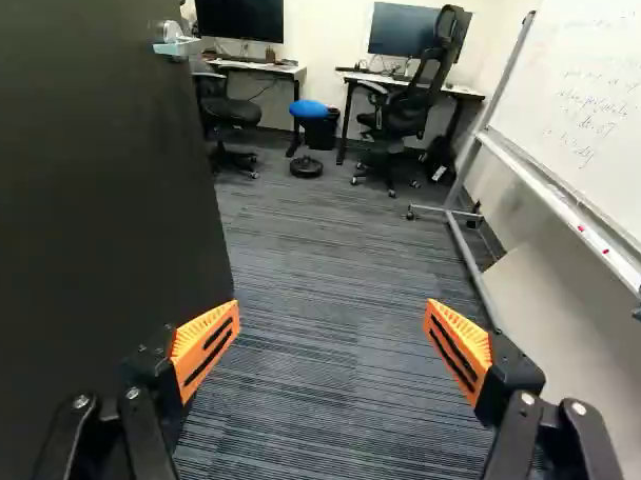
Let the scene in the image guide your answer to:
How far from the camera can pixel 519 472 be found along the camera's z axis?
0.07 meters

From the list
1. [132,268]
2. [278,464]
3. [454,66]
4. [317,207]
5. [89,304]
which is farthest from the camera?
[454,66]

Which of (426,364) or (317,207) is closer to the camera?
(426,364)

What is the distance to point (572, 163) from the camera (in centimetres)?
86.3

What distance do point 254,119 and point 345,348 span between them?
1784mm

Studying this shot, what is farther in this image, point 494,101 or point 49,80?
point 494,101

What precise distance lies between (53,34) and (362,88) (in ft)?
9.51

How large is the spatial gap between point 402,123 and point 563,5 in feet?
3.44

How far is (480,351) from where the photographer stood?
122 mm

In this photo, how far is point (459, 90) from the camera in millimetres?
2269

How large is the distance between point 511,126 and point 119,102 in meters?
1.58

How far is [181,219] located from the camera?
70.3cm

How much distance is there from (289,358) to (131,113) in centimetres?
95.5

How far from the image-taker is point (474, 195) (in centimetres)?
208.7

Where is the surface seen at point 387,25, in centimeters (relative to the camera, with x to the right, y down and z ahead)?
(59.1, -189.6, 226.1)

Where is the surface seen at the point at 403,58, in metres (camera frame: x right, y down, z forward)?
(0.808, -1.777, 2.495)

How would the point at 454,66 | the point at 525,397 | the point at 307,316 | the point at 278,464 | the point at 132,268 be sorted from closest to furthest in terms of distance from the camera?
1. the point at 525,397
2. the point at 132,268
3. the point at 278,464
4. the point at 307,316
5. the point at 454,66

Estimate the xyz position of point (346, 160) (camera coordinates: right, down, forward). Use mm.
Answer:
(282, -872, 2781)

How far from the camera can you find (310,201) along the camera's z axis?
6.700ft

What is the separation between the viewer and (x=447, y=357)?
146mm

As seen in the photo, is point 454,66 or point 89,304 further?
point 454,66

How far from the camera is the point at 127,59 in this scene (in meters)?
0.46

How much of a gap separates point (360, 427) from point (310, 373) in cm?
26.3
